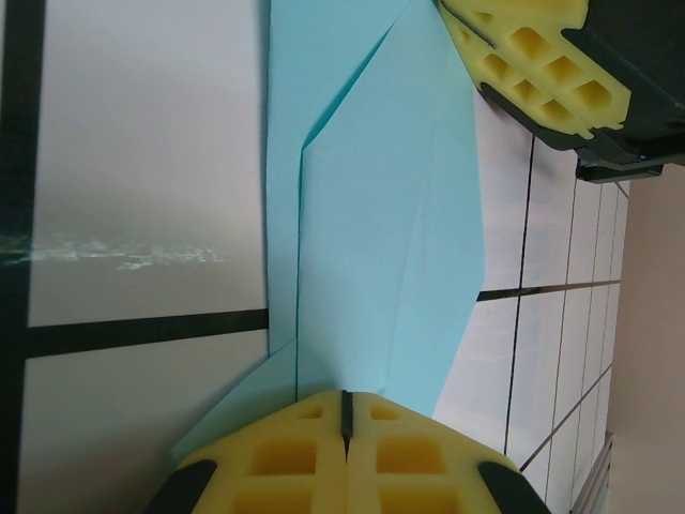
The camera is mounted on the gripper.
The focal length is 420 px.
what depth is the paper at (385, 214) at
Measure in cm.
11.1
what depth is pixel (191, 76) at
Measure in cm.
6.7
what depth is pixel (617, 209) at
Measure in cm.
43.9
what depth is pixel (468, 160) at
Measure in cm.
14.8
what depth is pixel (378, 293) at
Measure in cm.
10.7
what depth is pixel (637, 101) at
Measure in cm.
10.9
